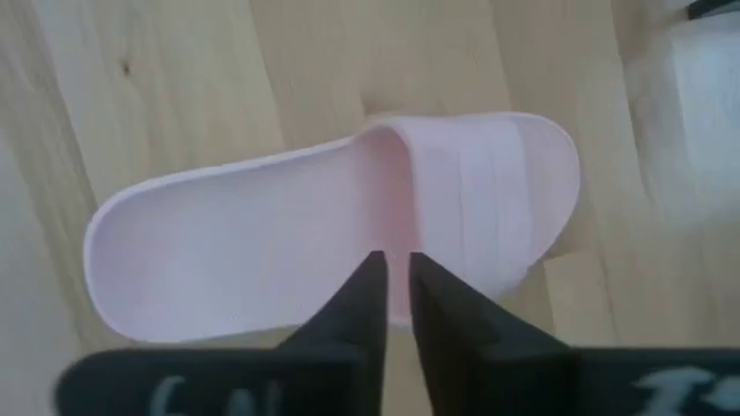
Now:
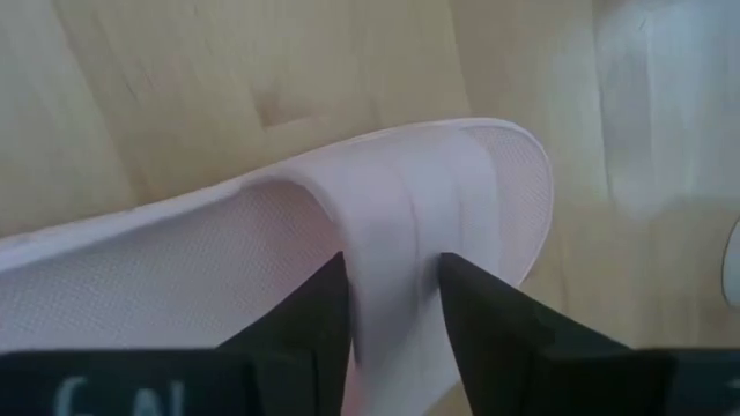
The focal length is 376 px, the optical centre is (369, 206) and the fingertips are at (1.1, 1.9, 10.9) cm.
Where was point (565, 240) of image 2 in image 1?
[604, 228]
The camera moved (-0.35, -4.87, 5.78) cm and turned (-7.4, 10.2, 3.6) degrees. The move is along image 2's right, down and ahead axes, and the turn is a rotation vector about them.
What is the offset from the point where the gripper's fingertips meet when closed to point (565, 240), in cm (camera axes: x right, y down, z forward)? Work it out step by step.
Match in image 1: (604, 228)
Lens distortion: small
With the camera's turn undone = (604, 228) rotated by (7.4, -10.2, -3.6) degrees = (519, 168)
Parallax in y = 168 - 240 = -72 px
Pixels from centre = 168 - 206 = -38 px
Depth = (focal length * move down - pixels from centre * move ahead) / parallax = (376 * (-4.87) - (-38) * 5.78) / (-72) = (-1831.12 - (-219.64)) / (-72) = -1611.48 / (-72) = 22.4 cm
Right of the camera = (x - centre x) * depth / focal length = (565 - 369) * 22.4 / 376 = 11.7 cm
Down from the camera = (y - centre y) * depth / focal length = (240 - 206) * 22.4 / 376 = 2.0 cm
From the fingertips = (right, down, depth) - fingertips = (11.7, 2.0, 22.4) - (1.1, 1.9, 10.9) = (10.6, 0.1, 11.5) cm
Between the fingers? no
